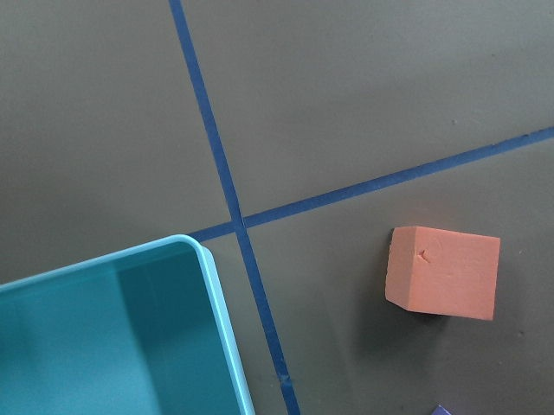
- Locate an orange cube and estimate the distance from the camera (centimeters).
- (444, 271), 28.8 cm
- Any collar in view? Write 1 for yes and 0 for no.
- 0
